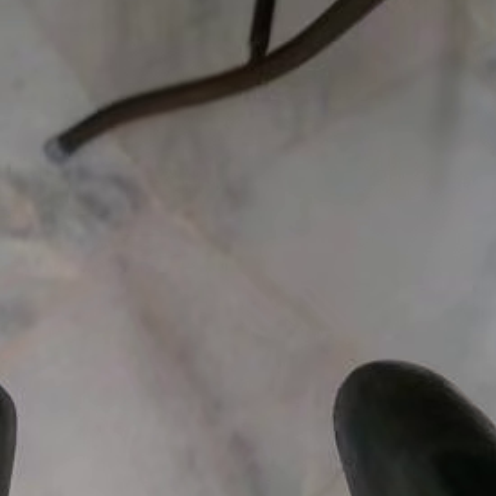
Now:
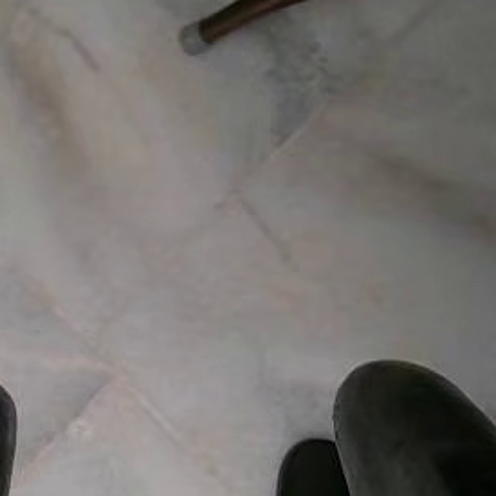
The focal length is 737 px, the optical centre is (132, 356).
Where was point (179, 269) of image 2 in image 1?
hidden
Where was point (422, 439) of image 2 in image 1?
on the gripper
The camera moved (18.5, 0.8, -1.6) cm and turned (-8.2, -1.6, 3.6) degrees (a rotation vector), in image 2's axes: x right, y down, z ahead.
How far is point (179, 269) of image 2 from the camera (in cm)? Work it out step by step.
Match in image 1: hidden, so can't triangulate
Depth: about 65.8 cm
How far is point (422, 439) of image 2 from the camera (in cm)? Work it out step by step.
Match in image 1: it moves with the camera, so can't triangulate
Depth: about 8.0 cm
